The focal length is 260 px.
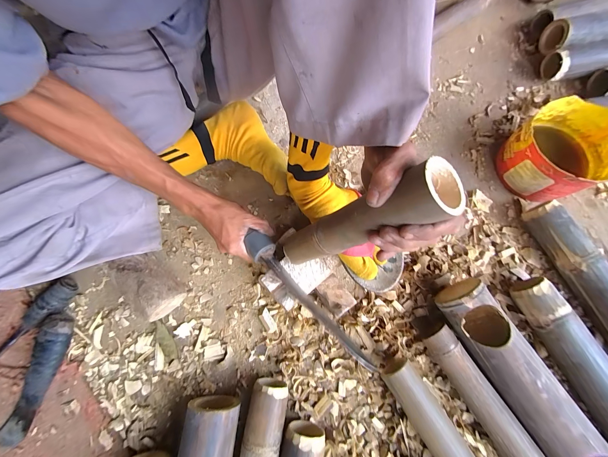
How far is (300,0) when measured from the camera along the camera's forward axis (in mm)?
161

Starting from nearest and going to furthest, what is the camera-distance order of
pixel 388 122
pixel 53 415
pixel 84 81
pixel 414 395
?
pixel 388 122
pixel 84 81
pixel 414 395
pixel 53 415

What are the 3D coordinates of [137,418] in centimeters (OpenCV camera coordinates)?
(-26.3, 29.9, 41.5)

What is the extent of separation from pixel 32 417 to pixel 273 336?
15.24 inches

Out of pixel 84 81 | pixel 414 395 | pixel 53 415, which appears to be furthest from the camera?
pixel 53 415

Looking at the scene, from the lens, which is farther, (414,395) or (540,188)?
(540,188)

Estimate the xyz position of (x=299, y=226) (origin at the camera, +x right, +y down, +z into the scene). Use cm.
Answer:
(-0.9, -0.4, 49.5)

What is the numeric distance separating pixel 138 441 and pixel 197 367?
5.08 inches

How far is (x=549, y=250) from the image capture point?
17.30 inches

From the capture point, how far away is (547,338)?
1.311 ft

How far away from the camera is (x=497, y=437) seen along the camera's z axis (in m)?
0.364

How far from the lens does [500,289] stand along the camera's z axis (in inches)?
17.52

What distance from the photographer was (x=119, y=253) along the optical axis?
41.9cm

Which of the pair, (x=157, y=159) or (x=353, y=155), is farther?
(x=353, y=155)

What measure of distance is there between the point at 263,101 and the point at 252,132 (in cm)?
12.5

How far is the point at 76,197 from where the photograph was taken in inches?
13.59

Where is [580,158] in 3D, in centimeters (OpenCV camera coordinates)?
(50.4, -12.7, 48.0)

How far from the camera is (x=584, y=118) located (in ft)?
1.501

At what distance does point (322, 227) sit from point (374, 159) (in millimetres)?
94

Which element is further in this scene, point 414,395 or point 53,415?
point 53,415

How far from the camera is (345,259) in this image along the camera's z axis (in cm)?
38.5

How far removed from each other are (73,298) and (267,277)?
1.163 feet

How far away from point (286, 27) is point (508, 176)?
50.5 centimetres
